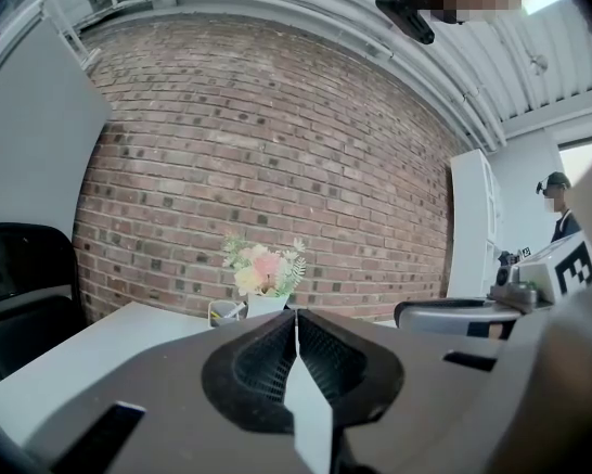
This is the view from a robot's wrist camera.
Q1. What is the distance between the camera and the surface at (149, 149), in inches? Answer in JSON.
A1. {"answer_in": 18.0}

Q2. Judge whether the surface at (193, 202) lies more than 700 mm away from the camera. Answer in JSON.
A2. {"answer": false}

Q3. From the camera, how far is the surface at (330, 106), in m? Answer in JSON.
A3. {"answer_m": 0.677}

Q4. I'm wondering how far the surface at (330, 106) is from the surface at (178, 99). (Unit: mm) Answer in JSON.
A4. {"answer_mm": 722}

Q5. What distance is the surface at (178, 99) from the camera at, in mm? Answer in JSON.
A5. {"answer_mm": 472}

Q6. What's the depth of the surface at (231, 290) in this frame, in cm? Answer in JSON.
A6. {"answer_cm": 57.4}

